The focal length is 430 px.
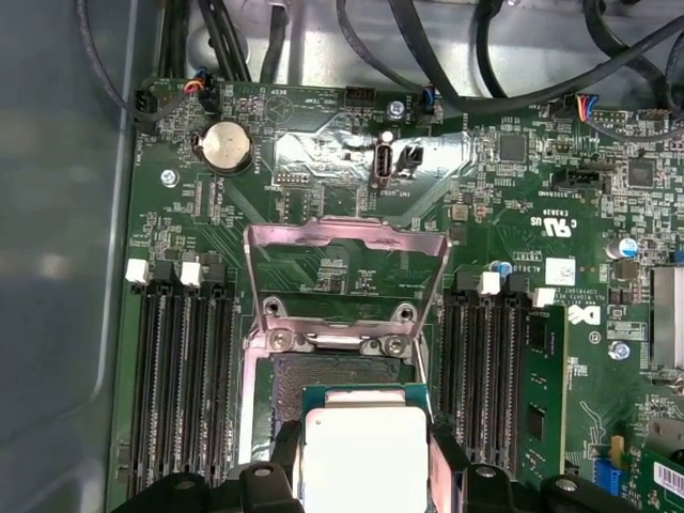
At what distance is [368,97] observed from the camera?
0.181 metres

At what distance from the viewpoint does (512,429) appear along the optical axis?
0.568 ft

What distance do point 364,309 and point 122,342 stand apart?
0.100 meters

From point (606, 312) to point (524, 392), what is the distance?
5.3cm

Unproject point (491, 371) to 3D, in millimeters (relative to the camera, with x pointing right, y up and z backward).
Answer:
(62, -45, -175)

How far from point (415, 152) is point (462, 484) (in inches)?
4.86

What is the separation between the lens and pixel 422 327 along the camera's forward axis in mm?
178

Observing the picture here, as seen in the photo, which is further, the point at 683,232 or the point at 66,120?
the point at 683,232

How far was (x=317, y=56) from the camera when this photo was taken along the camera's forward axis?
19.9cm

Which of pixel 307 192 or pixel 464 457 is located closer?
pixel 464 457

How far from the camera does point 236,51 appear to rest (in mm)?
194

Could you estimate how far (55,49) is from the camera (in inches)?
5.12

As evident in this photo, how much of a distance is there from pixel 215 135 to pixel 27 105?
0.222 feet

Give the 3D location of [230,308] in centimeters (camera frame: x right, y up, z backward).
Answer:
(-4.5, -1.9, -17.4)

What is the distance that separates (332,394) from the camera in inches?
5.94

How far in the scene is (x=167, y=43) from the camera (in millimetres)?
197

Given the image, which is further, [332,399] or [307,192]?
[307,192]

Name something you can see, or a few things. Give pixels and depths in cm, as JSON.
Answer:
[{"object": "open socket", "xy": [326, 375], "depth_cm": 17.3}, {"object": "cpu", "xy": [363, 454], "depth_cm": 14.7}]
